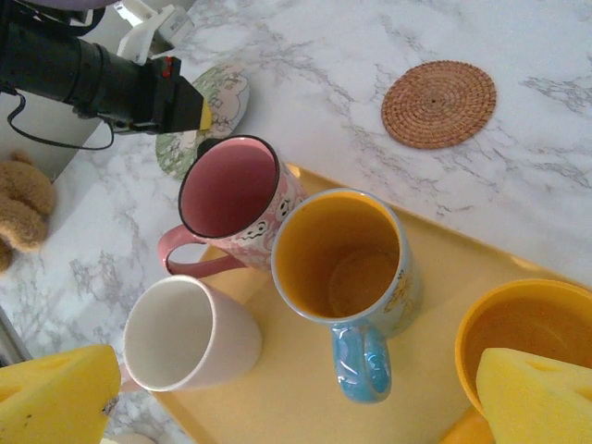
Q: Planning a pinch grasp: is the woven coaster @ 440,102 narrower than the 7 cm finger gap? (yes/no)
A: No
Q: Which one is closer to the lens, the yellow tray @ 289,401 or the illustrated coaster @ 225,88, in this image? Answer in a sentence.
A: Between the illustrated coaster @ 225,88 and the yellow tray @ 289,401, the nearer to the camera turns out to be the yellow tray.
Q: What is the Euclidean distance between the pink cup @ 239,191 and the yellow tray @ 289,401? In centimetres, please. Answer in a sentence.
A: Between the pink cup @ 239,191 and the yellow tray @ 289,401, the distance is 18.3 cm.
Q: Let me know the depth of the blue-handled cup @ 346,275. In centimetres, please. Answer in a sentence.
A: Seen from the camera, the blue-handled cup @ 346,275 lies at a depth of 32.4 cm.
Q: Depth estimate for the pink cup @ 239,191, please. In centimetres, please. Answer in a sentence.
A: The z-distance from the camera to the pink cup @ 239,191 is 31.3 cm.
